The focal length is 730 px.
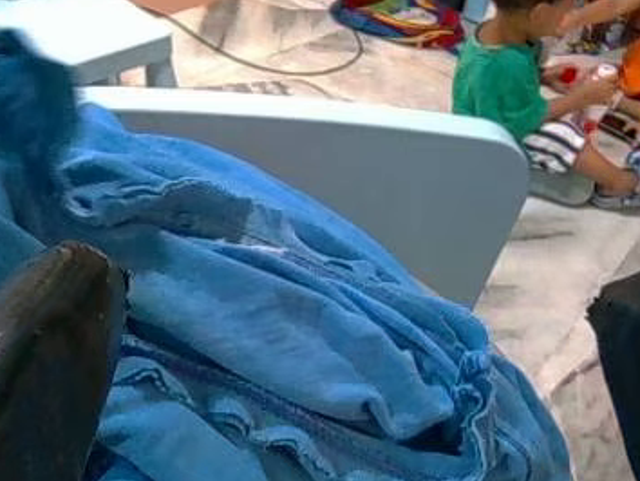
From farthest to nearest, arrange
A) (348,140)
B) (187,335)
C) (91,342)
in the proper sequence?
(348,140)
(187,335)
(91,342)

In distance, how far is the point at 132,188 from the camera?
21.8 cm

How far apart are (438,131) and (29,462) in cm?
36.8

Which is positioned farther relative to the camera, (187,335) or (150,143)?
(150,143)

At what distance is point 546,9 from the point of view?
123.0 centimetres

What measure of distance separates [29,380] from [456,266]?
405 millimetres

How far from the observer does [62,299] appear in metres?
0.080

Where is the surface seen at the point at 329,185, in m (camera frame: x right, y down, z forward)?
(0.006, -0.031, 0.420)

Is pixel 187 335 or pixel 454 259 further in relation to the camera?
pixel 454 259

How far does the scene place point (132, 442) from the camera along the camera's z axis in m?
0.196

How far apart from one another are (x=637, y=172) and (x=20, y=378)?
150.9cm

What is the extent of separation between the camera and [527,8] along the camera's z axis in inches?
48.25

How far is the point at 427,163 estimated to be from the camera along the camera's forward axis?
423mm

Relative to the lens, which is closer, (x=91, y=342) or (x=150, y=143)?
(x=91, y=342)

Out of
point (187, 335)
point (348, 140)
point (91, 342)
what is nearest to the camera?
point (91, 342)

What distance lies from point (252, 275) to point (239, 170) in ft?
0.257

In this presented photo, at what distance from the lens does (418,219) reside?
0.439 m

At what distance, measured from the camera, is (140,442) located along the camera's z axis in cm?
19.6

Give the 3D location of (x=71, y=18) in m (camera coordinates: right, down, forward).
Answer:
(-0.393, -0.349, 1.162)

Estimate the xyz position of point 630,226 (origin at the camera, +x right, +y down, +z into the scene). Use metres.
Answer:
(0.580, -0.024, 1.400)

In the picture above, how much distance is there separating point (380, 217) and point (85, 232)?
24.3 cm

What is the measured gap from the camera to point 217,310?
215 millimetres

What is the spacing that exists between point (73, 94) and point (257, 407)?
104mm
